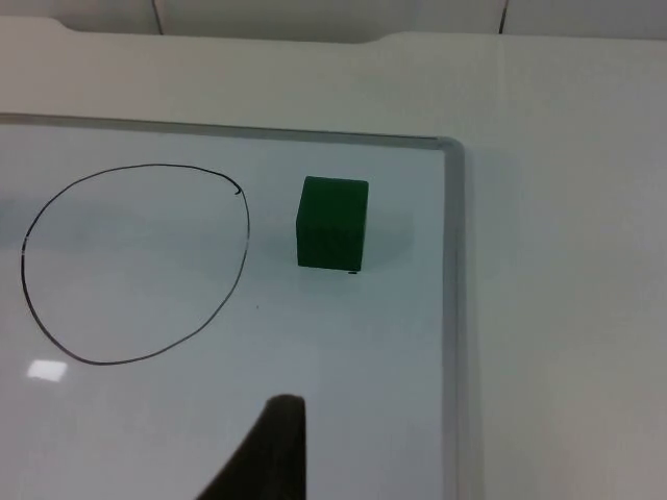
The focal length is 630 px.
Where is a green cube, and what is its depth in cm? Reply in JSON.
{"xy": [334, 223], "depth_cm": 44.9}
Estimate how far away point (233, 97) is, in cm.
64.3
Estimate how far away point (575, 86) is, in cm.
64.3
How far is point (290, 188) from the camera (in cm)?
54.8
